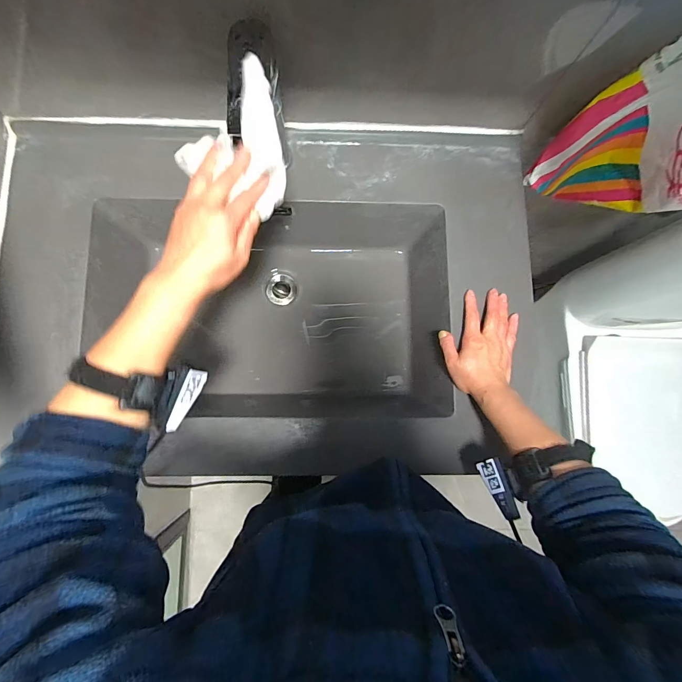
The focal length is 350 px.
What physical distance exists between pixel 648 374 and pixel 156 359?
1.337 meters

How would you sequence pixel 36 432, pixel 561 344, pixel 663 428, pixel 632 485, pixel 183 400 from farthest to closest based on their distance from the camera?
1. pixel 632 485
2. pixel 663 428
3. pixel 561 344
4. pixel 183 400
5. pixel 36 432

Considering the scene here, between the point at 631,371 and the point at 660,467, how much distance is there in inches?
16.23

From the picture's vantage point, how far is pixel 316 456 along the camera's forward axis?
0.487 meters

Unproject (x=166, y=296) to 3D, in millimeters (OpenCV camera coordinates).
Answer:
(-159, -40, 312)

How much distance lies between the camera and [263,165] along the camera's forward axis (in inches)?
13.85

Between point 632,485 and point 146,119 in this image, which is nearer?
point 146,119

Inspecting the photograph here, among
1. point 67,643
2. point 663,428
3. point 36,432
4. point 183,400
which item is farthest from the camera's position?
point 663,428

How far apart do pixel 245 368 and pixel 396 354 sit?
0.274m

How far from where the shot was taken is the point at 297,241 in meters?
0.620

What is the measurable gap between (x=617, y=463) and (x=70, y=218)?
1.812 m

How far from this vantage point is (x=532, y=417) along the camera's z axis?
0.410 meters

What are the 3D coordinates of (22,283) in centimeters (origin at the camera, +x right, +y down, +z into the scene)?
(-45.4, -8.1, 48.5)

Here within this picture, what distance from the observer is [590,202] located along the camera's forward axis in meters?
0.599

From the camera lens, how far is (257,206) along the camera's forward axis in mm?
353

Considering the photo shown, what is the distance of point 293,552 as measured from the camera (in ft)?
0.728

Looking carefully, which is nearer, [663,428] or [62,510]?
[62,510]

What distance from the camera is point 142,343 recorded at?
11.84 inches

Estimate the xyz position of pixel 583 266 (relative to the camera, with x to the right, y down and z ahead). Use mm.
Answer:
(687, -209, 1006)

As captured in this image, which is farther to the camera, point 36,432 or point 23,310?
point 23,310

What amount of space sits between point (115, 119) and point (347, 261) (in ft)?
1.333

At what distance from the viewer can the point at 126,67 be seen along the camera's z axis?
1.585ft

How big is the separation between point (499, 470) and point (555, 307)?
34.85 inches
